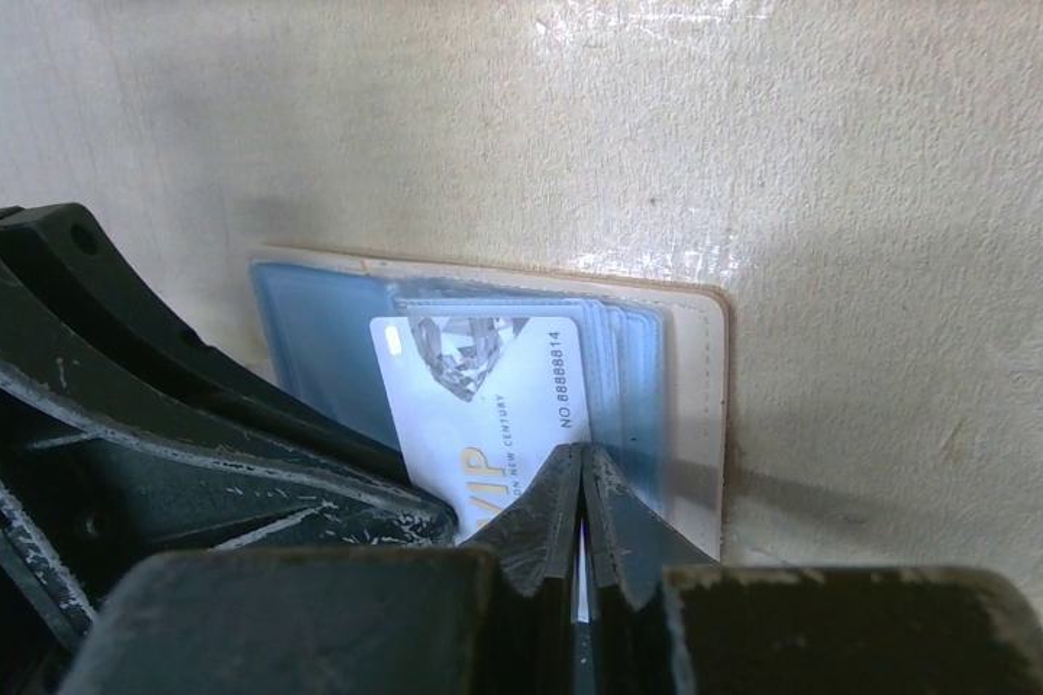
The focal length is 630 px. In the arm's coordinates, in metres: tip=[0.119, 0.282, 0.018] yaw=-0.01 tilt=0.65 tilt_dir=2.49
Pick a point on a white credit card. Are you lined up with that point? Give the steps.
White credit card: pixel (480, 372)
Where the gripper would land if lowered straight down: (611, 442)
Gap right in the picture ≈ -0.030 m
Gap up in the picture ≈ 0.018 m
Picture right, in the arm's axes = (cos(yaw), sin(yaw)) = (cos(-0.01), sin(-0.01)) = (1.000, -0.010)
Picture up, in the arm's axes = (-sin(yaw), cos(yaw)) = (0.010, 1.000)
Move = gap right · picture right + gap up · picture up = -0.030 · (1.000, -0.010) + 0.018 · (0.010, 1.000) = (-0.030, 0.018) m
Target = tip + move = (0.119, 0.282) + (-0.030, 0.018) = (0.089, 0.300) m
Length of the move = √((-0.030)² + 0.018²) = 0.035 m
Lined up (within 0.02 m)? 0.035 ≥ 0.02, so no
